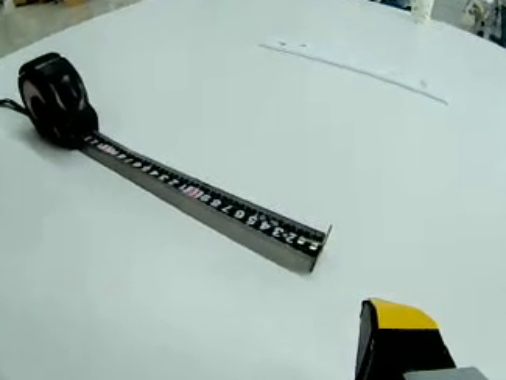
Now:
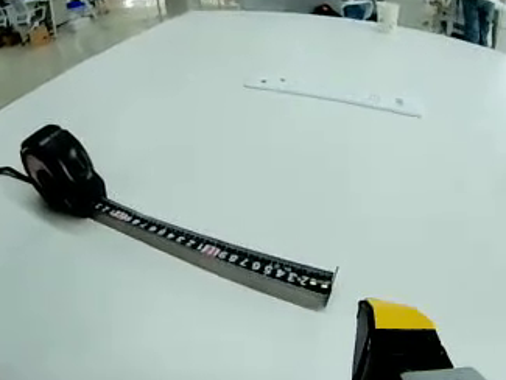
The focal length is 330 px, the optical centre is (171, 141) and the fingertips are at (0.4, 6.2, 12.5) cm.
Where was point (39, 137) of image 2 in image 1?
[37, 62]
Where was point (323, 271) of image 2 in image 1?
[313, 230]
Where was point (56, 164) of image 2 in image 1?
[48, 89]
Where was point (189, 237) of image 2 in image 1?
[173, 176]
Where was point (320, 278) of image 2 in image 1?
[310, 238]
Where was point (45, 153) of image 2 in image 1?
[39, 77]
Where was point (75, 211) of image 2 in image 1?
[64, 141]
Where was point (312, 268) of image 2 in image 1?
[301, 225]
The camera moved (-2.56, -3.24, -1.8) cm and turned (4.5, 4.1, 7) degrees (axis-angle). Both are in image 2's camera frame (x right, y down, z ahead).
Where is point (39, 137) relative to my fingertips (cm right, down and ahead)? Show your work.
Same point in image 1: (37, 62)
Lens distortion: too large to triangulate
Depth ≈ 30.4 cm
Right of the camera ≈ -12.8 cm
Down from the camera ≈ -0.4 cm
From the fingertips = (right, down, depth) − fingertips = (-12.8, -0.4, 30.4) − (0.4, 6.2, 12.5) = (-13.2, -6.6, 17.9) cm
Would closing now pinch that exact spot? no
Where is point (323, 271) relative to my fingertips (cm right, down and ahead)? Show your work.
Same point in image 1: (313, 230)
Lens distortion: too large to triangulate
Depth ≈ 21.1 cm
Right of the camera ≈ 11.1 cm
Down from the camera ≈ 9.6 cm
From the fingertips = (right, down, depth) − fingertips = (11.1, 9.6, 21.1) − (0.4, 6.2, 12.5) = (10.7, 3.4, 8.6) cm
Would closing now pinch that exact spot? no
